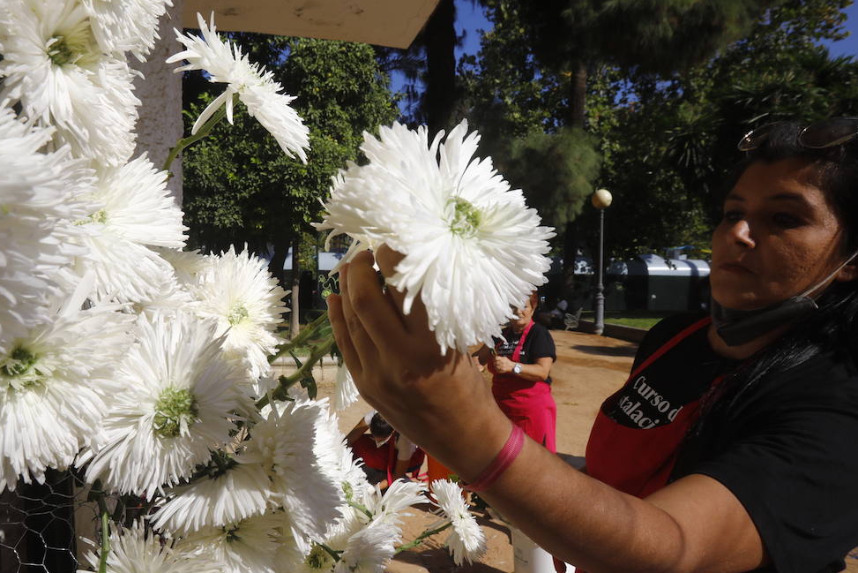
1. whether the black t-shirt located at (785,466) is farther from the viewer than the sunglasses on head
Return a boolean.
False
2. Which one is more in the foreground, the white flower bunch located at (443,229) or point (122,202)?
The white flower bunch located at (443,229) is closest.
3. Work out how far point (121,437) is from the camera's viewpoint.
45.2 centimetres, roughly.
